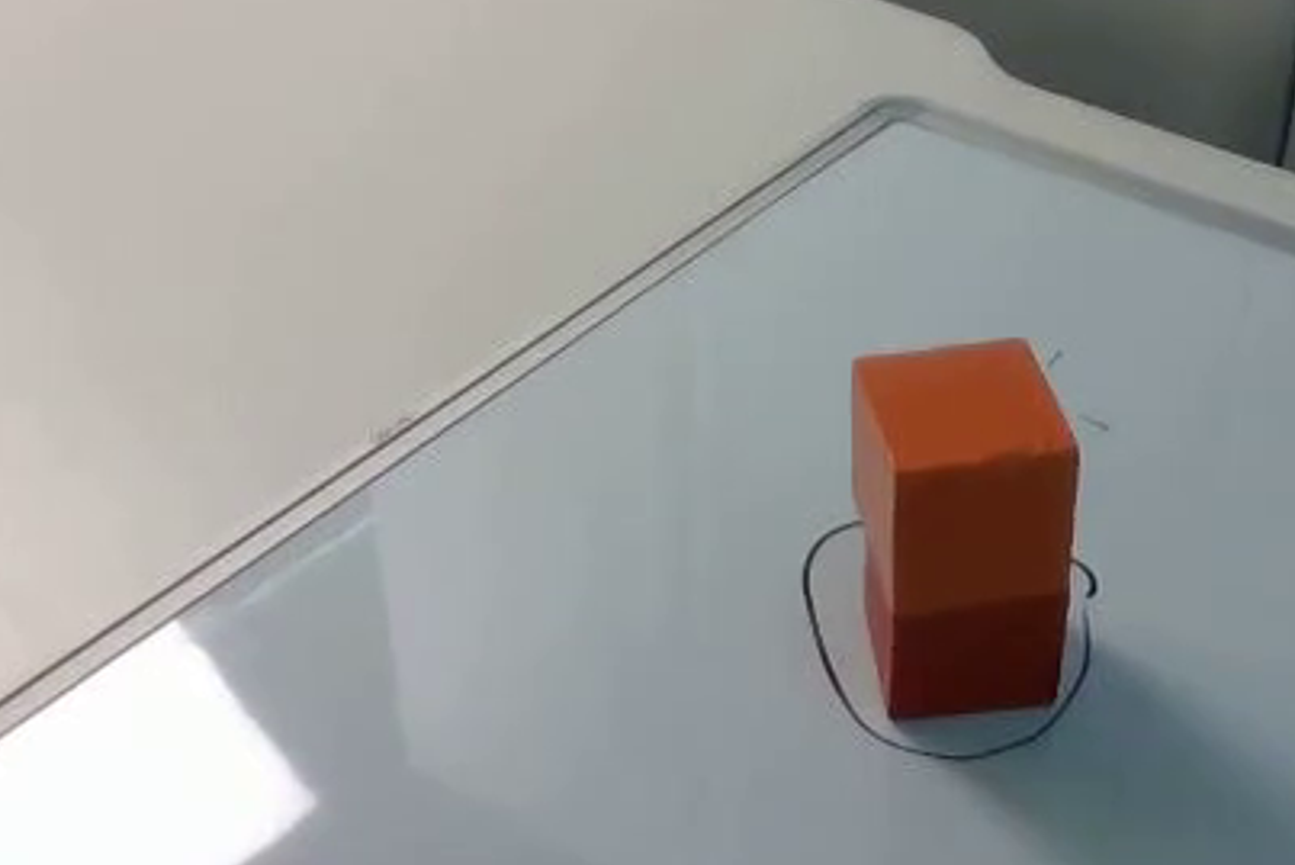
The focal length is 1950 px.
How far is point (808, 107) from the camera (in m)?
0.849
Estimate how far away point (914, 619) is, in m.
0.530
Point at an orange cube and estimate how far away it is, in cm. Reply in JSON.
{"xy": [962, 438], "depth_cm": 49.8}
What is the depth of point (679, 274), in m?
0.743
